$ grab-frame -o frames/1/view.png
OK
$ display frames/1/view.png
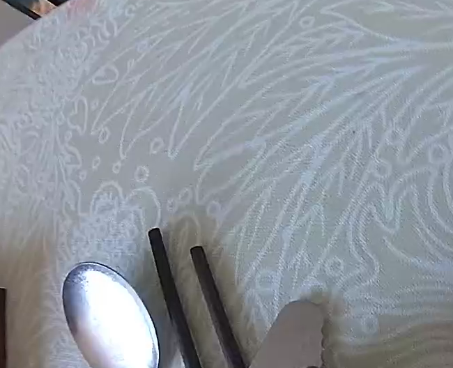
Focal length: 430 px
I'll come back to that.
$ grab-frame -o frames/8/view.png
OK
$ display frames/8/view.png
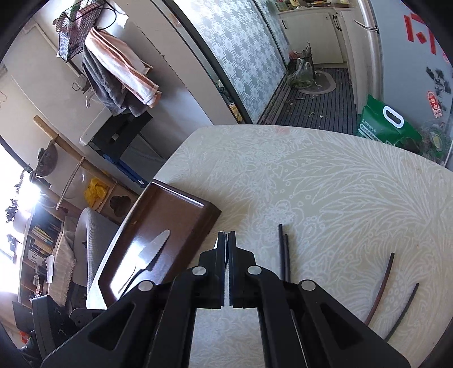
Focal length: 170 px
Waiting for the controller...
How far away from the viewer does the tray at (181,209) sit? 281 millimeters.
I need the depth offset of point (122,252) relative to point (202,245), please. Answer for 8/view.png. 65 millimeters.
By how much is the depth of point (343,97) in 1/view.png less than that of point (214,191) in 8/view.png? 137 millimeters.
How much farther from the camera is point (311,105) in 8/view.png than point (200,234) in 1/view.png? 944 millimeters.
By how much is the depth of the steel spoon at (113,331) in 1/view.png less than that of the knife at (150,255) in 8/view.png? 101 millimeters.
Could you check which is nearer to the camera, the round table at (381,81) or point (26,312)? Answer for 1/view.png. The round table at (381,81).
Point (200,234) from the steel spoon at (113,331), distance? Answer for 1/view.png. 50 millimeters.
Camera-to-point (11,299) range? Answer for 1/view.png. 214 millimeters.
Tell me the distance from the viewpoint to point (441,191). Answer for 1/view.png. 121 millimeters.
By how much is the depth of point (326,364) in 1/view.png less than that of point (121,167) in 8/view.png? 777 millimeters.
